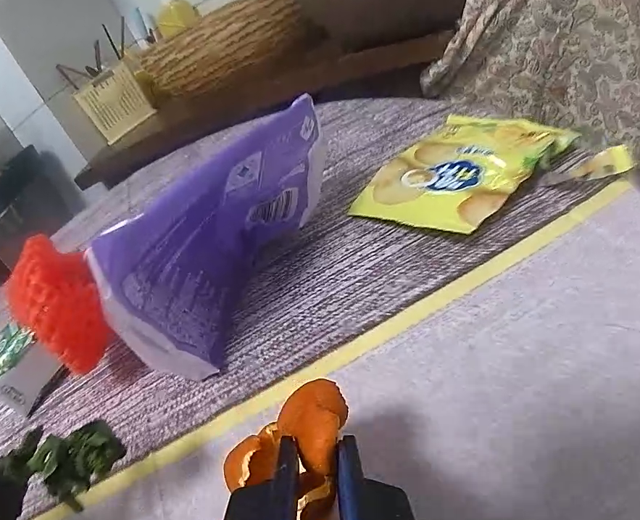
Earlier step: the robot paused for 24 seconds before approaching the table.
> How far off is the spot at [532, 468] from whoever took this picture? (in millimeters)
Roughly 132 mm.
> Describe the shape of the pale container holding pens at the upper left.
It is a boxy, roughly rectangular basket with an open top.
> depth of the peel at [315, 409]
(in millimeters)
Roughly 128 mm.
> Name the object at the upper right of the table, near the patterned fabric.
A yellow snack packet
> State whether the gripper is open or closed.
The gripper is nearly closed, with its jaws pinched around something.
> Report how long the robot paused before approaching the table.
24 seconds
